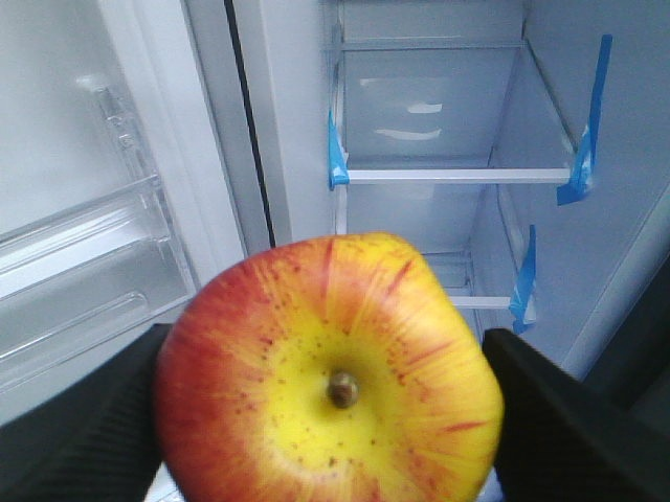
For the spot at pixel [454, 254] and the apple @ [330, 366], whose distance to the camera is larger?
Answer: the spot at pixel [454, 254]
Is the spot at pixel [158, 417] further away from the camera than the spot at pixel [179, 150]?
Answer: no
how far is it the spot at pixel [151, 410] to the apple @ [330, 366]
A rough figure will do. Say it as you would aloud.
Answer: three centimetres
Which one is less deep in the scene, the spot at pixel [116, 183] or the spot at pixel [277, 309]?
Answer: the spot at pixel [277, 309]
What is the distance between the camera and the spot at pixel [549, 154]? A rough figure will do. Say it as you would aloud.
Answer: sixty-nine centimetres
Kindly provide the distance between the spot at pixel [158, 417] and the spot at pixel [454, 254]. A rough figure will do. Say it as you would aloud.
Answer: one hundred twelve centimetres
